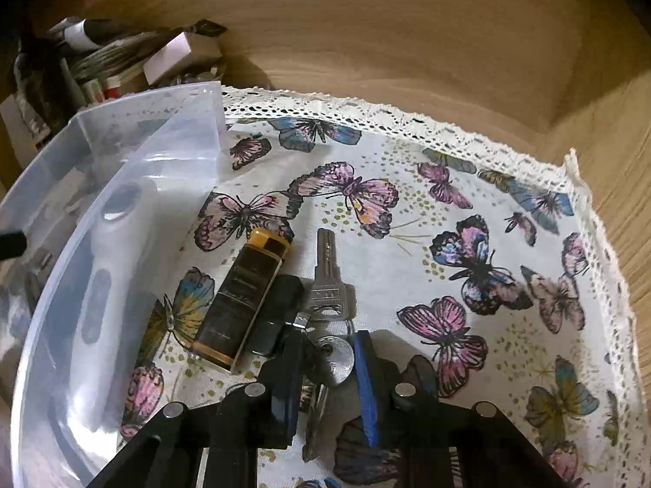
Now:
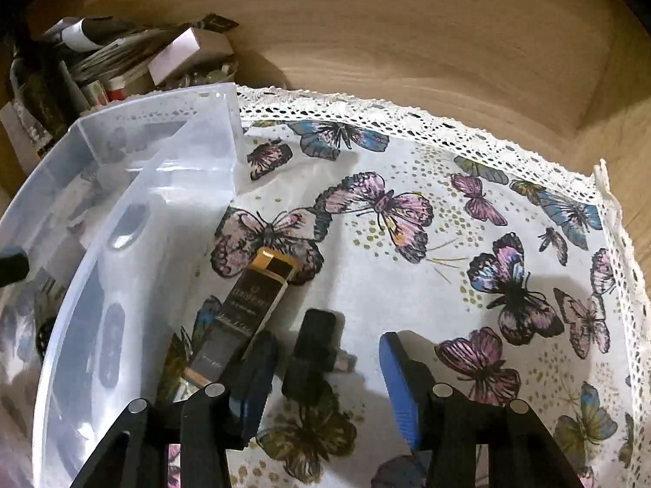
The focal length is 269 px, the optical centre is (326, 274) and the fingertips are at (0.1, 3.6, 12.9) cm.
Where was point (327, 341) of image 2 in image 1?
[295, 306]
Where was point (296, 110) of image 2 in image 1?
[277, 108]
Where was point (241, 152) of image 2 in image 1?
[224, 145]
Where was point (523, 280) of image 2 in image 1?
[487, 257]
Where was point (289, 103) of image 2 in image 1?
[270, 102]
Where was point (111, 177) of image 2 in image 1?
[105, 168]
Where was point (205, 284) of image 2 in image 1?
[188, 257]
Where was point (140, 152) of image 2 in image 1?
[134, 146]
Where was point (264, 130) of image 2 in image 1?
[247, 126]
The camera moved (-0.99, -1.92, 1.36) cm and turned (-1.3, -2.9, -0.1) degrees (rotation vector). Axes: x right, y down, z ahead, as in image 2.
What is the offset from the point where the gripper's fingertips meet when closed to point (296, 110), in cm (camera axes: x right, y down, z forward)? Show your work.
In image 1: (277, 108)
Lens distortion: too large to triangulate
Depth: about 20.7 cm
Right of the camera: about -2.7 cm
Down from the camera: about -14.8 cm
From the fingertips = (right, down, depth) - fingertips = (-2.7, -14.8, 20.7) - (0.1, 3.6, 12.9) = (-2.8, -18.4, 7.8) cm
Between the fingers? no
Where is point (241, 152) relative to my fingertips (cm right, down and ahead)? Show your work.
In image 1: (224, 145)
Lens distortion: too large to triangulate
Depth: about 15.6 cm
Right of the camera: about -5.5 cm
Down from the camera: about -8.0 cm
From the fingertips = (right, down, depth) - fingertips = (-5.5, -8.0, 15.6) - (0.1, 3.6, 12.9) = (-5.6, -11.6, 2.7) cm
Between the fingers? no
